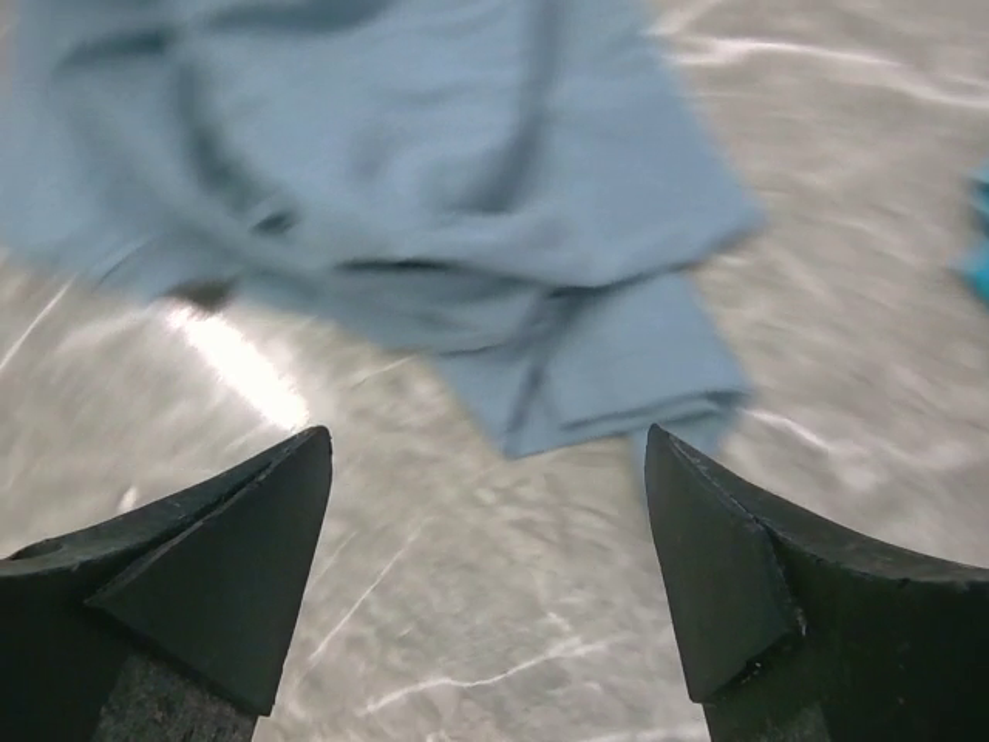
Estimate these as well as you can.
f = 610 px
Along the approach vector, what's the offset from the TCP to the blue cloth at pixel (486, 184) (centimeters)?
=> 13.5 cm
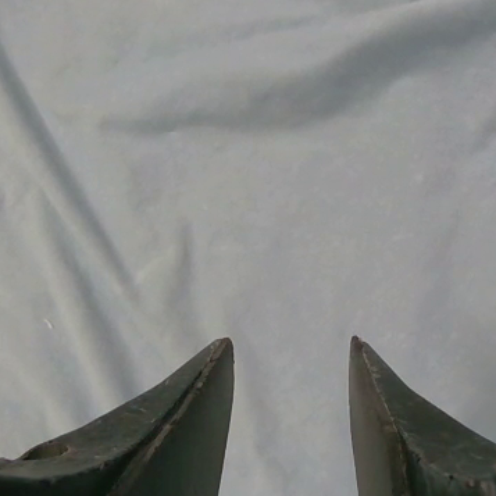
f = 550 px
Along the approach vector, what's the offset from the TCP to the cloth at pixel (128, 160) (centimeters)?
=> 17.4 cm
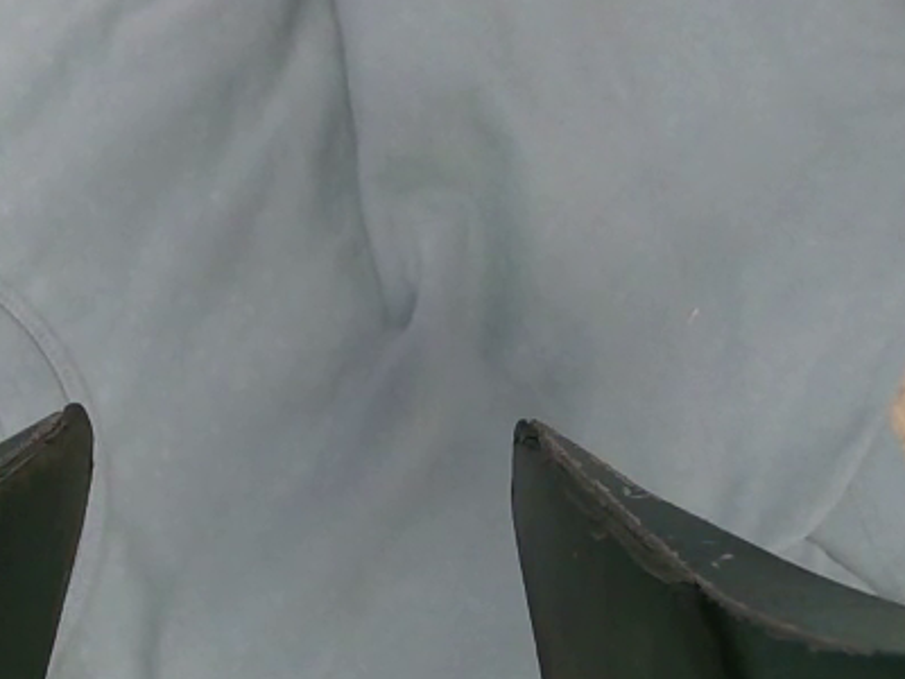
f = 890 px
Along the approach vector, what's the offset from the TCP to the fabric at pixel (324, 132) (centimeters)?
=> 16.7 cm
